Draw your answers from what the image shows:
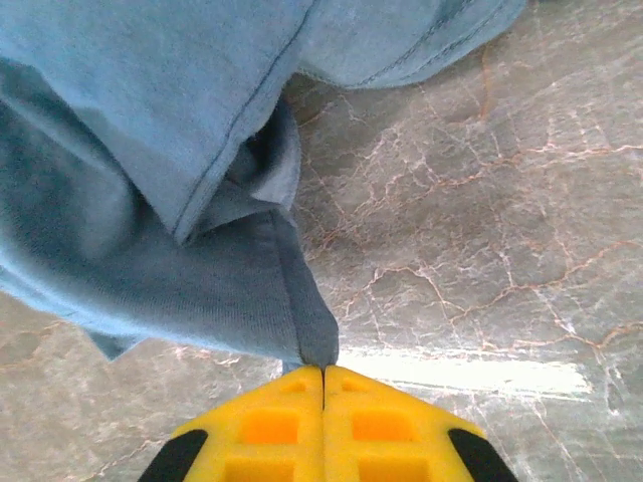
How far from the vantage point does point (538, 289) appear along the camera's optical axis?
12.4cm

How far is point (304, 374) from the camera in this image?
0.278 ft

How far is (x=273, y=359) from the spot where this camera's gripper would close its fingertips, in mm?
76

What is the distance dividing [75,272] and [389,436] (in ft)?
0.277

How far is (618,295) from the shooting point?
4.60 inches

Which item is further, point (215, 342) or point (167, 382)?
point (167, 382)

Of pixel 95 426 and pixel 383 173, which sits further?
pixel 95 426

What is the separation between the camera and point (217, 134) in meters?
0.090

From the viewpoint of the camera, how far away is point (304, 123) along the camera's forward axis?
0.138 m

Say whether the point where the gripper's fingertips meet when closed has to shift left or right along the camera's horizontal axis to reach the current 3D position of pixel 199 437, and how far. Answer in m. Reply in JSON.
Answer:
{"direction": "left", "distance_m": 0.020}

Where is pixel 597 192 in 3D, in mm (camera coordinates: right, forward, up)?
(79, 113, 13)

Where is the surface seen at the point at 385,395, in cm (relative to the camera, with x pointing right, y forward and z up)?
(1.1, 7.5, -3.0)

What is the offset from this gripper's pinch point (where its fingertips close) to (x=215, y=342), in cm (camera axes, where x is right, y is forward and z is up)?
(-3.0, 1.0, 0.7)

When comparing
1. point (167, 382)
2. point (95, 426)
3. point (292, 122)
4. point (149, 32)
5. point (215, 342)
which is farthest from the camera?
point (95, 426)

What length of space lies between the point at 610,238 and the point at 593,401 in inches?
2.12

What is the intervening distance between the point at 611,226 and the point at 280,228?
9.8 cm

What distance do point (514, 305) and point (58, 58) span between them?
0.466 ft

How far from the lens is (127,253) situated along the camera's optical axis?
0.106m

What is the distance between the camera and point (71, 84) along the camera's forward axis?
3.49 inches

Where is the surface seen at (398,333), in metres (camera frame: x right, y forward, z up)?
(0.026, 0.143, -0.035)

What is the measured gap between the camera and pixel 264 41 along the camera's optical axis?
0.081 metres

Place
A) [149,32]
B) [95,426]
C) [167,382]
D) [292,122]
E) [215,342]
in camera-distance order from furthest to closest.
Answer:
[95,426], [167,382], [292,122], [215,342], [149,32]

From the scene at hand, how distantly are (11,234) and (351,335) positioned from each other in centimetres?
10.9

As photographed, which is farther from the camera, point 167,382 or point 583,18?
point 167,382

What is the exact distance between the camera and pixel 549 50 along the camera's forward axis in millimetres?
110

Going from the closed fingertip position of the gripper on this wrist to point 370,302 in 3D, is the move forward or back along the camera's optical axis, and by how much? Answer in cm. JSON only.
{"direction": "forward", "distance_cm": 5.1}

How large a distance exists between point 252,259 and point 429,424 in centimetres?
6.8
